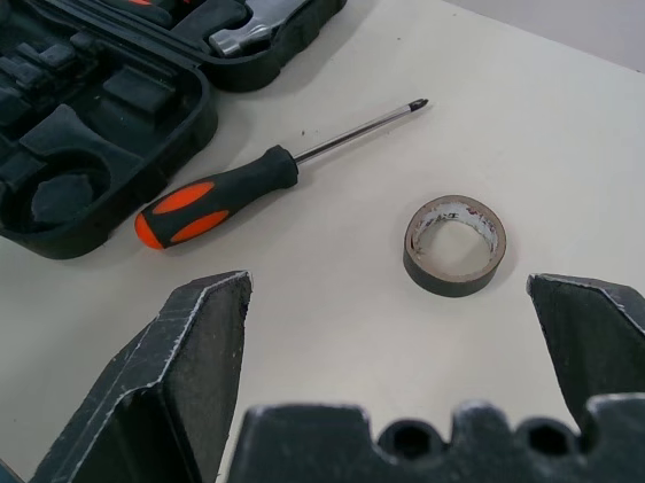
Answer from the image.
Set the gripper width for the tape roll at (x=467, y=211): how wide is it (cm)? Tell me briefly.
The breadth of the tape roll at (x=467, y=211) is about 4.9 centimeters.
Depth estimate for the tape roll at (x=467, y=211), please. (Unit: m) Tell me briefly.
From where the picture was taken, the tape roll at (x=467, y=211) is about 0.249 meters away.
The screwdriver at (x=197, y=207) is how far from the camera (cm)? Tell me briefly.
The distance from the camera to the screwdriver at (x=197, y=207) is 23.8 centimeters.
